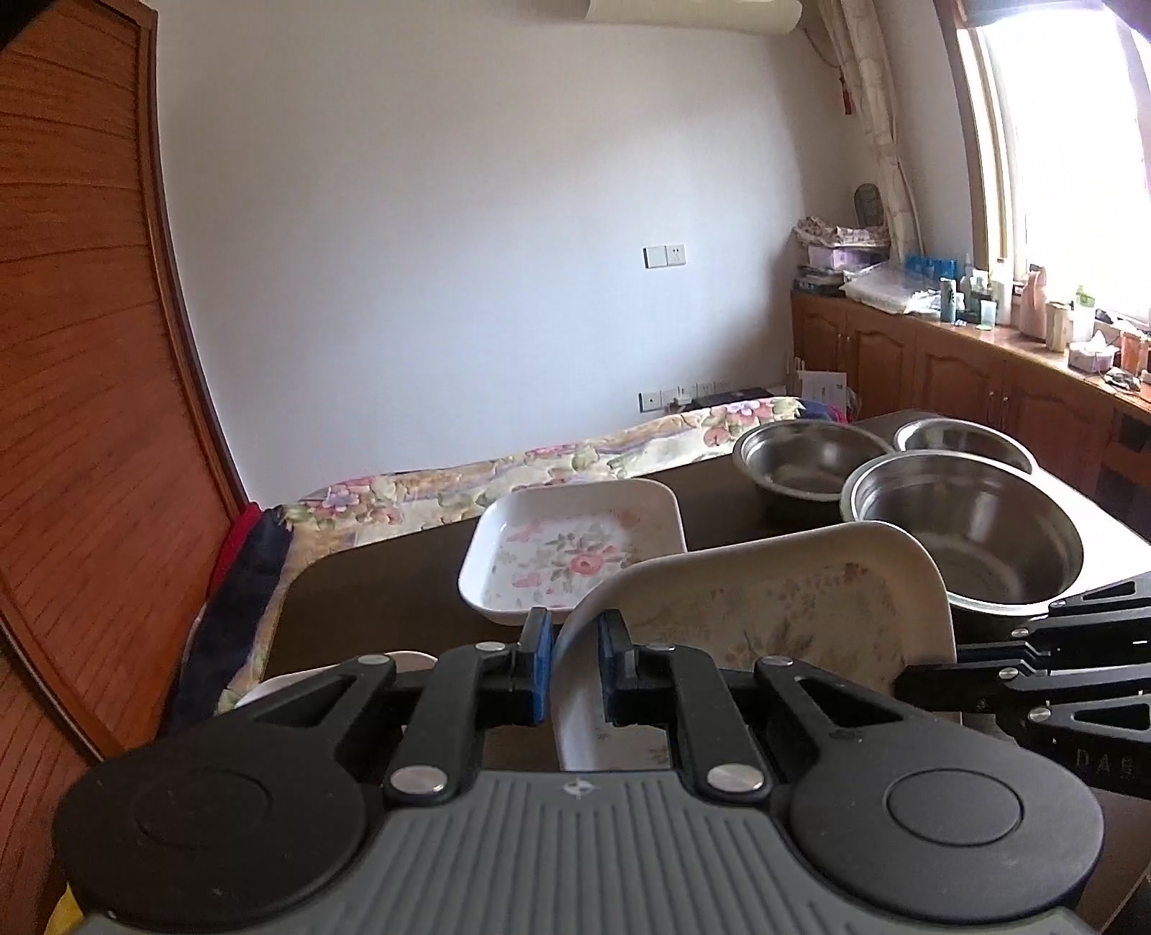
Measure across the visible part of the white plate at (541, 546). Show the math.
Actual size ≈ 14.5 cm
Edge pixels: (464, 562), (684, 542)
Size in pixels = √((684 - 464)² + (562 - 542)²) = 221 px
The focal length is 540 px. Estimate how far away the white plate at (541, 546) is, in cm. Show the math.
Distance = focal length × actual size / size in pixels = 540 × 14.5 / 221 = 35.4 cm
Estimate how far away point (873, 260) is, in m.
1.722
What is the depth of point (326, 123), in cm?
138.4
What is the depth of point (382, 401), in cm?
188.3
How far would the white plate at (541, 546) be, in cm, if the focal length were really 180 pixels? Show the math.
Distance = focal length × actual size / size in pixels = 180 × 14.5 / 221 = 11.8 cm
